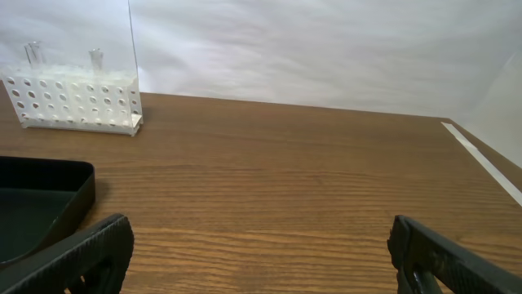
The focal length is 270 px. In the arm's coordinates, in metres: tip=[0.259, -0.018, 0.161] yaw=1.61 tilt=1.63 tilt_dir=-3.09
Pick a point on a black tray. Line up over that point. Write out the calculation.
Black tray: pixel (46, 184)
Spot straight below the gripper: below the picture
Offset right in the picture ≈ -0.258 m
Offset up in the picture ≈ 0.164 m
Picture right, in the arm's axes = (cos(yaw), sin(yaw)) = (cos(1.61), sin(1.61)) = (-0.039, 0.999)
Picture up, in the arm's axes = (-sin(yaw), cos(yaw)) = (-0.999, -0.039)
Move = offset right · picture right + offset up · picture up = -0.258 · (-0.039, 0.999) + 0.164 · (-0.999, -0.039) = (-0.154, -0.264) m
Target = tip + move = (0.259, -0.018) + (-0.154, -0.264) = (0.105, -0.282) m
Distance to move = √((-0.154)² + (-0.264)²) = 0.306 m
Lined up before the move (within 0.02 m)? 0.306 ≥ 0.02, so no
